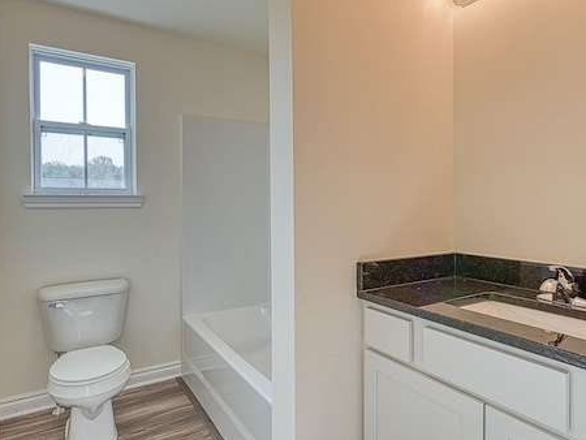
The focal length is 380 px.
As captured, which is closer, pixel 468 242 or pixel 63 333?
pixel 468 242

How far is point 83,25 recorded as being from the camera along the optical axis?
2313 mm

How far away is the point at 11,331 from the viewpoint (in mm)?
2238

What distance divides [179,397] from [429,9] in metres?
2.60

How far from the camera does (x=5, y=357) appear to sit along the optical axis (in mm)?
2244

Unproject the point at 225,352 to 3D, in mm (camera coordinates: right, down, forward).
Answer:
(-364, 717, 2083)

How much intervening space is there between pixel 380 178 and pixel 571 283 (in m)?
0.73

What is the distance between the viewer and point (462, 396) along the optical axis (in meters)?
1.09

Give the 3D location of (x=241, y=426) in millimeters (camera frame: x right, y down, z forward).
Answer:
(-242, 974, 1821)

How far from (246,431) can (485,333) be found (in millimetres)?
1249

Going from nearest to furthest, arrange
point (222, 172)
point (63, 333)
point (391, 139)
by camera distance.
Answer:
point (391, 139) < point (63, 333) < point (222, 172)

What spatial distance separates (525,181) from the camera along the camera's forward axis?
149 centimetres

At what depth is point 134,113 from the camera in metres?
2.49

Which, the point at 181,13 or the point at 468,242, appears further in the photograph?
the point at 181,13

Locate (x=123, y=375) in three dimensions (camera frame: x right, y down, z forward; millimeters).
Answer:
(-869, 793, 1966)

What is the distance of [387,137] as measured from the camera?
1475 millimetres

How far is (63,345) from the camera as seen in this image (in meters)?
2.22

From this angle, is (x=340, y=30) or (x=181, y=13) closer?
(x=340, y=30)

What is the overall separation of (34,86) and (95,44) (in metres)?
0.45

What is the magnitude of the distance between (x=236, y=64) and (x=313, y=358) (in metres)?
2.31

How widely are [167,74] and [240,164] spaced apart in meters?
0.81

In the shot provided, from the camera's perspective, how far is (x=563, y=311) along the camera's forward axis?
3.93 feet

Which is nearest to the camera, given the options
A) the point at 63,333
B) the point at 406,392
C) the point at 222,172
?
the point at 406,392
